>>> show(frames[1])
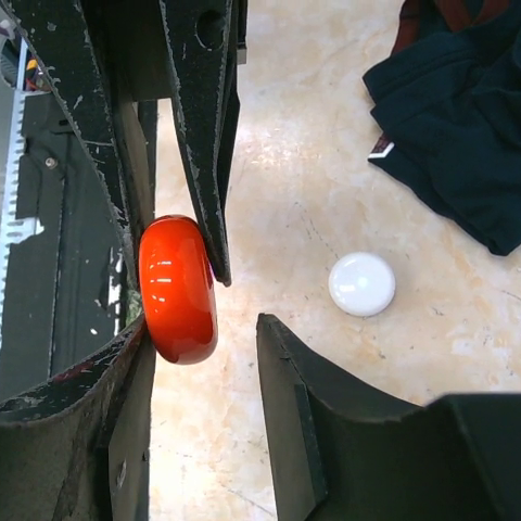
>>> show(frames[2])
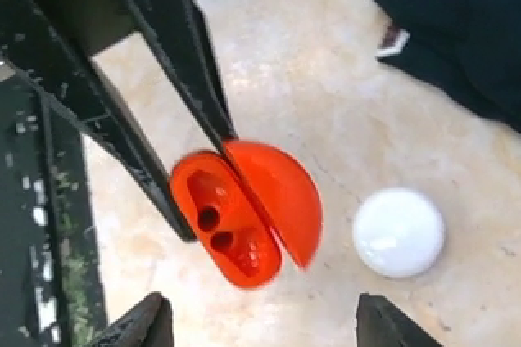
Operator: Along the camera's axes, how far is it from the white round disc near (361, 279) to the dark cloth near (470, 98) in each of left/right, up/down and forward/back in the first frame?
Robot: right: 7.7 cm, up: 13.3 cm, back: 1.2 cm
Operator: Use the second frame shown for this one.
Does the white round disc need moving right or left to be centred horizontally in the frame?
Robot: left
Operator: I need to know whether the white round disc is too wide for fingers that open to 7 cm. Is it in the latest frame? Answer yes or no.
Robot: no
